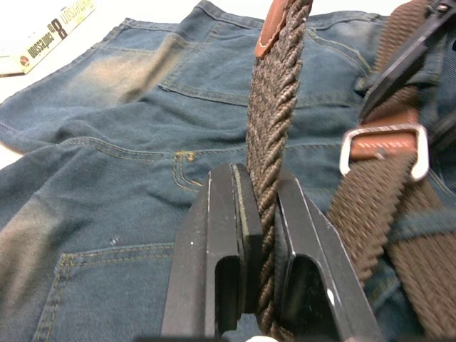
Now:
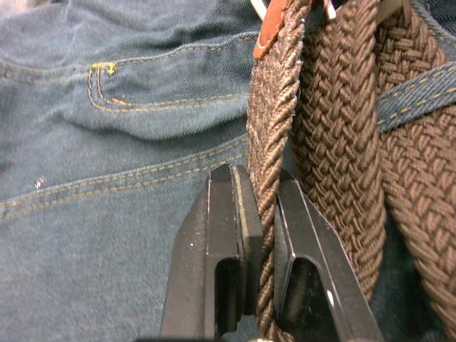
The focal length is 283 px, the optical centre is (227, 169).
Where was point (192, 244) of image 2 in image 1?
on the gripper
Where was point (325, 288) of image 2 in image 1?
on the gripper
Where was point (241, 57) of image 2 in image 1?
hidden
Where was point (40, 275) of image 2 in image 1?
[108, 322]
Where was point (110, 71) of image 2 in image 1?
[190, 158]
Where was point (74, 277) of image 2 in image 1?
[140, 328]
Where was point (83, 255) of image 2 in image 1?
[150, 309]
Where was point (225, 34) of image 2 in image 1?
hidden
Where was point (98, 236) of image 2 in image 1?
[164, 295]
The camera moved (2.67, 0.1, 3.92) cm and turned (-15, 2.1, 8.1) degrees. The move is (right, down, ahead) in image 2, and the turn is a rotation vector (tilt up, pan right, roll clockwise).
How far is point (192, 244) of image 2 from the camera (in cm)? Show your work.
Same point in image 1: it moves with the camera, so can't triangulate
Estimated depth: about 6.0 cm
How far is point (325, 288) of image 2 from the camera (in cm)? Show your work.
Same point in image 1: it moves with the camera, so can't triangulate
Estimated depth: about 5.4 cm
